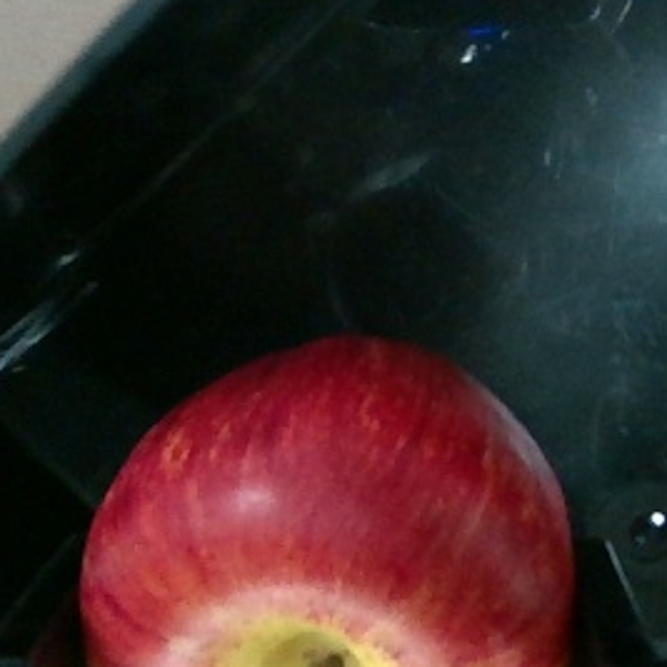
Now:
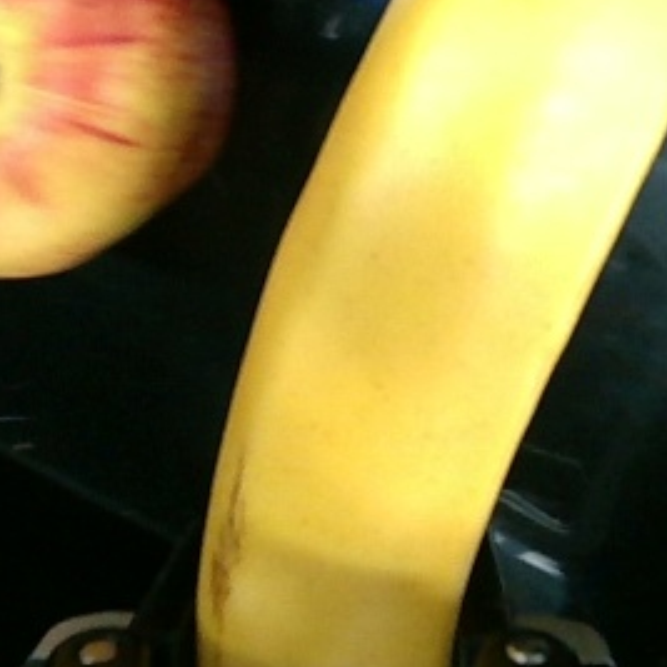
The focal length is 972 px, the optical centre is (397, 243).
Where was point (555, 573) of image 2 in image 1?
out of view
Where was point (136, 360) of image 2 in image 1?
hidden
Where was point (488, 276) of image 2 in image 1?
out of view
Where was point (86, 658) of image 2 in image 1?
on the gripper
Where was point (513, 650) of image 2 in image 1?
on the gripper
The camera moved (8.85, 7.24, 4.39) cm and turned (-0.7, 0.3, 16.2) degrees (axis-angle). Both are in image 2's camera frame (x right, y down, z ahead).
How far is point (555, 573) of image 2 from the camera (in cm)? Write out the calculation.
Same point in image 1: out of view, so can't triangulate
Depth by eye: about 23.3 cm
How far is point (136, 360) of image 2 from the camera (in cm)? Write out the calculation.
Same point in image 1: hidden, so can't triangulate
Depth by eye: about 22.0 cm
